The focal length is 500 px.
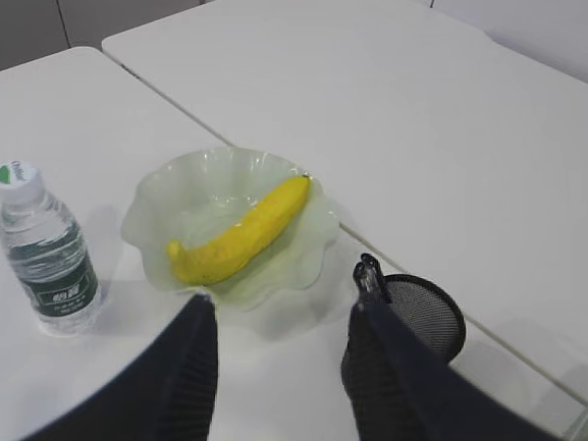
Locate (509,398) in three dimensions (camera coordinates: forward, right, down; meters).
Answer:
(0.468, 0.195, 0.162)

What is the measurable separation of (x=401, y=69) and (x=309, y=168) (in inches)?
12.60

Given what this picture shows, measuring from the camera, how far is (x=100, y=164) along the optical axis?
2.087 feet

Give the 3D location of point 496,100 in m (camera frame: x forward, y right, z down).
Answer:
(0.821, 0.331, -0.197)

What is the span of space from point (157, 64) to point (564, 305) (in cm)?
67.1

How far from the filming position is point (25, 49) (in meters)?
1.319

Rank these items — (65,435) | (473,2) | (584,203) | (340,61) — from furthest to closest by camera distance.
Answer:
1. (473,2)
2. (340,61)
3. (584,203)
4. (65,435)

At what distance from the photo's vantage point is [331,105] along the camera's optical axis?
0.772 meters

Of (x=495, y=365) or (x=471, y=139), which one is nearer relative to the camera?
(x=495, y=365)

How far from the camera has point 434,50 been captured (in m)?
0.923

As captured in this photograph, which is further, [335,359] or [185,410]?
[335,359]

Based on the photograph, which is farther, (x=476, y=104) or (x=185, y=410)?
(x=476, y=104)

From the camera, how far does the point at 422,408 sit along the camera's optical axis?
7.4cm

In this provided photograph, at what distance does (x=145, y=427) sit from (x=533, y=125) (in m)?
0.828

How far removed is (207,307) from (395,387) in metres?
0.044

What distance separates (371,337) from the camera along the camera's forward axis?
0.098 metres

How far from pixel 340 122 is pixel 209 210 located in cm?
26.5

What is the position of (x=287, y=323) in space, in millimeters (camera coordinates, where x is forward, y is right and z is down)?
(500, -6, 102)

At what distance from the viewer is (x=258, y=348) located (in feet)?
1.570

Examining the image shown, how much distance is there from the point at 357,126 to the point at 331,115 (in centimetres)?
4.4

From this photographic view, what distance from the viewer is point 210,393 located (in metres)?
0.109

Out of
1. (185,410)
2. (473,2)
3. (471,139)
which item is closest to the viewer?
(185,410)

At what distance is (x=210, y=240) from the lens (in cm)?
56.3
